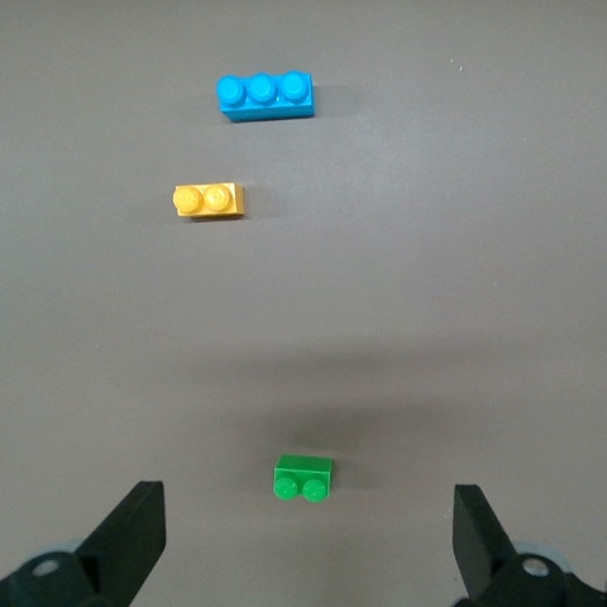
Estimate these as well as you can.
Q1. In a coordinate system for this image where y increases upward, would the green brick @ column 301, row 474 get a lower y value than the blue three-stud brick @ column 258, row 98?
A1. Yes.

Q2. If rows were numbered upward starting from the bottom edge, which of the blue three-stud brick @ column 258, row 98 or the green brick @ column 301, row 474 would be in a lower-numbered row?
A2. The green brick.

